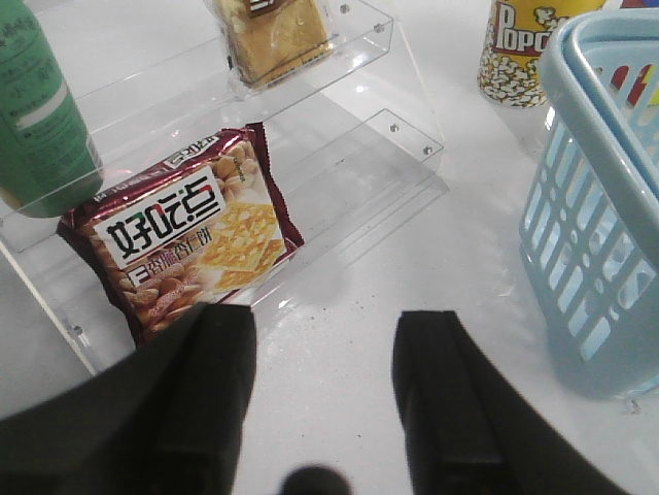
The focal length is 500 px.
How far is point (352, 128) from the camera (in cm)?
54.0
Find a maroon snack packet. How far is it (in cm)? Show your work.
Location: (198, 229)
Opposite edges: (99, 278), (276, 188)
Apparent size = √((276 − 99)² + (278 − 188)²) = 199 px
Real size ≈ 13.5 cm
Depth = focal length × real size ÷ apparent size = 500 × 13.5 ÷ 199 = 33.9 cm
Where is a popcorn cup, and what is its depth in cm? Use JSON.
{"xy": [520, 25], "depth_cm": 48.9}
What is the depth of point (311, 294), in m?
0.412
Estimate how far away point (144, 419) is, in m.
0.076
